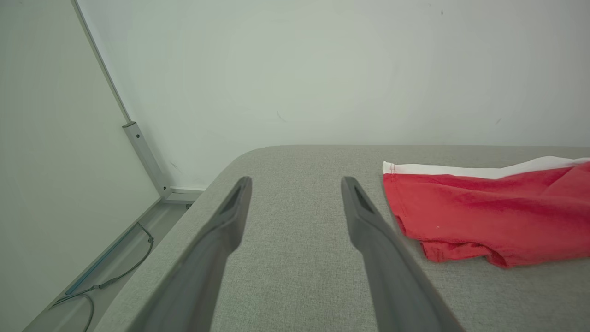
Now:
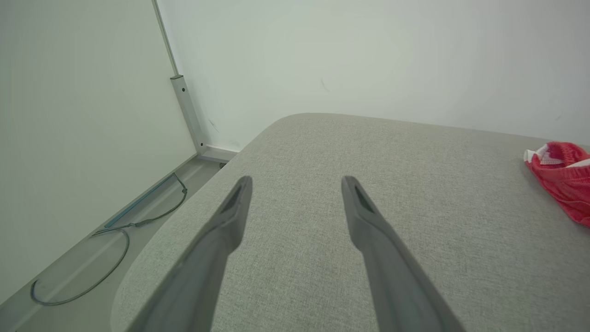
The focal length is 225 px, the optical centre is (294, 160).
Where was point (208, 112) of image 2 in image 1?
[167, 154]
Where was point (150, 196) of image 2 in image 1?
[113, 252]
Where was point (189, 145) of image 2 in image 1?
[151, 191]
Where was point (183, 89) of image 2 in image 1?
[138, 135]
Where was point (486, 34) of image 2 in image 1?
[415, 57]
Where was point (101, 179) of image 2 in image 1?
[54, 244]
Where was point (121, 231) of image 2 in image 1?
[84, 296]
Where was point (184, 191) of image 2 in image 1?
[150, 240]
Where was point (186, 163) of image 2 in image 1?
[151, 210]
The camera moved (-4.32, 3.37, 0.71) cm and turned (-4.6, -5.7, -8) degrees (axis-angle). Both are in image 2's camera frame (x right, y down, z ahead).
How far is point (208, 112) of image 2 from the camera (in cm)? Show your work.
Match in image 1: (167, 154)
Lens distortion: small
With the camera's turn undone = (167, 154) rotated by (4.6, 5.7, 8) degrees = (197, 121)
Parallax in x = 197 - 208 = -11 px
Pixels from centre = 197 - 294 = -97 px
Depth = (focal length * move right - pixels from centre * move ahead) / parallax = (225 * (-4.32) - (-97) * 0.71) / (-11) = (-972 - (-68.87)) / (-11) = -903.13 / (-11) = 82.1 cm
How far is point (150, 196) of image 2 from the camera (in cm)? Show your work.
Match in image 1: (113, 252)
Lens distortion: small
With the camera's turn undone = (113, 252) rotated by (4.6, 5.7, 8) degrees = (142, 204)
Parallax in x = 142 - 150 = -8 px, too small to triangulate
Estimated depth ~ 76.4 cm
